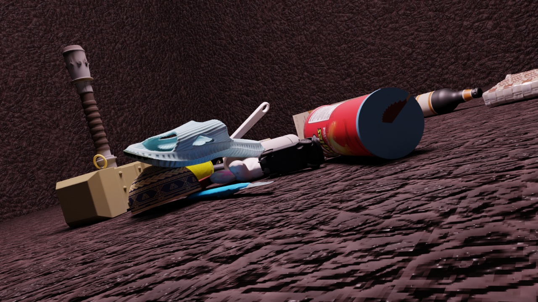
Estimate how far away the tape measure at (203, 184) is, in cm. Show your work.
Opposite edges: (197, 189), (212, 183)
True size parallel to the image plane: about 3.0 cm
Size in pixels = sqrt((212 - 197)^2 + (189 - 183)^2) = 16 px
Focal length: about 390 px
Depth = focal length * true size / size in pixels = 390 * 3.0 / 16 = 73.1 cm
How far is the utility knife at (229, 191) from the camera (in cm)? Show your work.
Opposite edges: (187, 198), (273, 181)
True size parallel to the image plane: about 11.8 cm
Size in pixels = sqrt((273 - 187)^2 + (198 - 181)^2) = 88 px
Depth = focal length * true size / size in pixels = 390 * 11.8 / 88 = 52.3 cm
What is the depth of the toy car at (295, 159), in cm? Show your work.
Opposite edges: (261, 168), (323, 150)
True size parallel to the image plane: about 9.7 cm
Size in pixels = sqrt((323 - 261)^2 + (168 - 150)^2) = 65 px
Depth = focal length * true size / size in pixels = 390 * 9.7 / 65 = 58.2 cm
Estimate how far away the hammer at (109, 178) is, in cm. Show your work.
Opposite edges: (79, 45), (70, 227)
True size parallel to the image plane: about 34.9 cm
Size in pixels = sqrt((79 - 70)^2 + (227 - 45)^2) = 182 px
Depth = focal length * true size / size in pixels = 390 * 34.9 / 182 = 74.8 cm
